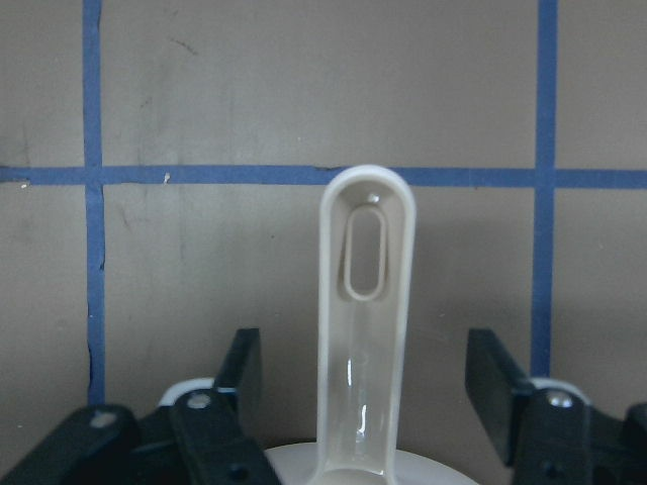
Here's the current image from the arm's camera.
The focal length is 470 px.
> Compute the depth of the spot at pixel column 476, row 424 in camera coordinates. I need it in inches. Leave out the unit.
9.4
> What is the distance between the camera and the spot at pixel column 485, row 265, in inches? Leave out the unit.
9.4
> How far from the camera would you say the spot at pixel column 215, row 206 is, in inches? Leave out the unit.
9.8
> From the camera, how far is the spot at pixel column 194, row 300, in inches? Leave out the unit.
9.9
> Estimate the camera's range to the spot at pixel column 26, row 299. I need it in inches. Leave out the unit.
10.2
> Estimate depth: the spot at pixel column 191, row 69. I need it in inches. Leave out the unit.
9.8
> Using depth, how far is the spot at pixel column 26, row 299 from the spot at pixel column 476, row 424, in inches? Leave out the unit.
9.9
